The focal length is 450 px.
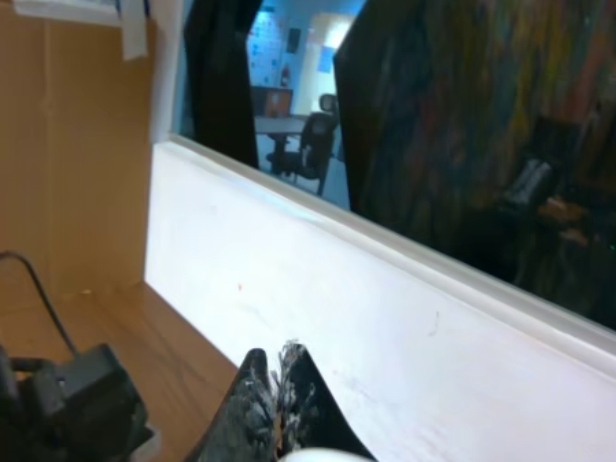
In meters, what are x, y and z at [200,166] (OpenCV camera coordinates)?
(-0.212, -0.127, 0.863)

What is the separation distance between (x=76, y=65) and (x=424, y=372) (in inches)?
30.28

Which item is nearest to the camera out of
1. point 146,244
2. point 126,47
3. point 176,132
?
point 126,47

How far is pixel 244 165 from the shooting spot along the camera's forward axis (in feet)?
2.70

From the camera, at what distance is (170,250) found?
0.99 meters

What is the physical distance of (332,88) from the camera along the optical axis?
0.69m

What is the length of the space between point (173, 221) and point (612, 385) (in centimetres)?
79.4

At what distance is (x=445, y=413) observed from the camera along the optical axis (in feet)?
1.94

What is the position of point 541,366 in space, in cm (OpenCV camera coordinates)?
(25.2, 14.8, 50.5)

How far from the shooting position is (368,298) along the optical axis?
0.65m

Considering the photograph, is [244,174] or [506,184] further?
[244,174]

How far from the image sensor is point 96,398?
1.125ft

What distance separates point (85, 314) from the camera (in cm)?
93.3

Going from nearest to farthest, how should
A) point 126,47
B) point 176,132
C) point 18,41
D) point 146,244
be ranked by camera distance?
point 18,41
point 126,47
point 176,132
point 146,244

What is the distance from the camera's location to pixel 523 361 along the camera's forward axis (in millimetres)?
518

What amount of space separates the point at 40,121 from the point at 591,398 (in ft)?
2.97

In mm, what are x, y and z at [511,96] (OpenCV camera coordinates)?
(235, -157, 540)

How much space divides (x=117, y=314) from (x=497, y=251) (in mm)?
777

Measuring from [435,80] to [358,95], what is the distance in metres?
0.12

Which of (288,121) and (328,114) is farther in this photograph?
(288,121)

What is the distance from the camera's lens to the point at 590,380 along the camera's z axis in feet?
1.57

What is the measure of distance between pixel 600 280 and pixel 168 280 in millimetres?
822

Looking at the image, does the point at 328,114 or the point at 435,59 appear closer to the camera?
the point at 435,59
